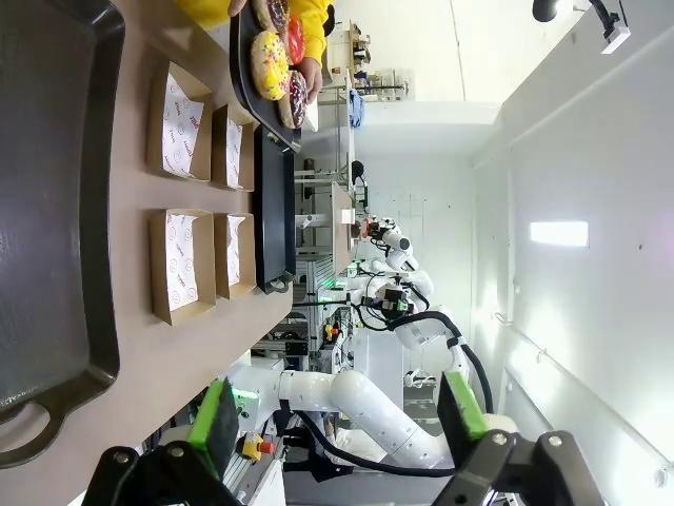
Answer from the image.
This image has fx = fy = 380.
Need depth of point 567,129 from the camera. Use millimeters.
2643 mm
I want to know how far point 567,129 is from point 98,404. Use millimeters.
3405 mm
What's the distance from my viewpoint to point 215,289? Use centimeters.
55.3 cm
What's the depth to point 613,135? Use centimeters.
201.8 cm
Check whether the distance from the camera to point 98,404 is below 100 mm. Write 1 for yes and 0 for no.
0
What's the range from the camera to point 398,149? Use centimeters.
486.3 cm
